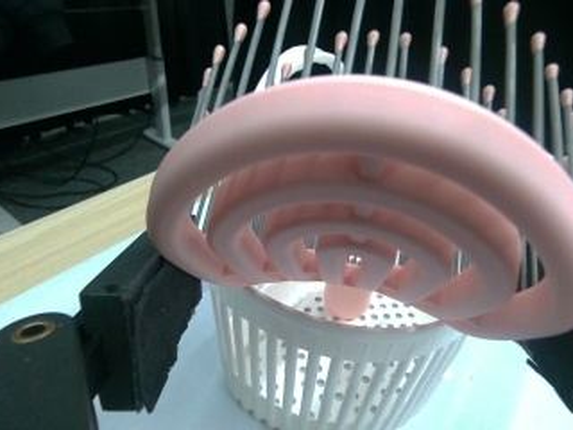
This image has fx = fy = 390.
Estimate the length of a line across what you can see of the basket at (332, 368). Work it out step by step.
True size ≈ 10.0 cm
Opposite edges: (222, 357), (454, 353)
Size in the image = √((454 − 222)² + (357 − 353)²) = 232 px
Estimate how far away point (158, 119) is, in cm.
174.7
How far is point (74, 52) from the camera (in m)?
1.433
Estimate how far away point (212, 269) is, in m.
0.085
